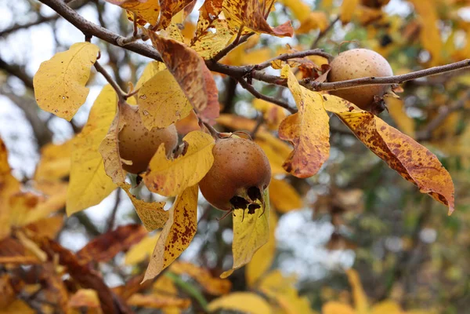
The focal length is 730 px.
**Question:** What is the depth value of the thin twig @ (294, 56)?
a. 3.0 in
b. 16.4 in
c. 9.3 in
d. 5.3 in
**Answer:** b.

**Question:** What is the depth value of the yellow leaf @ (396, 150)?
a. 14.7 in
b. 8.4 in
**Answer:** a.

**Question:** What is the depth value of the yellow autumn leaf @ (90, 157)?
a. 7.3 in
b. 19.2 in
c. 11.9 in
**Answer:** b.

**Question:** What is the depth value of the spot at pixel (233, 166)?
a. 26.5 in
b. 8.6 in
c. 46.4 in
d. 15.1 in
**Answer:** d.

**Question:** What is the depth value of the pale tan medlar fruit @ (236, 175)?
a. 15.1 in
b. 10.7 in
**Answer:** a.

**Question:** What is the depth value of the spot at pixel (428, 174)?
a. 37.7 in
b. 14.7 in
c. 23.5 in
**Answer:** b.

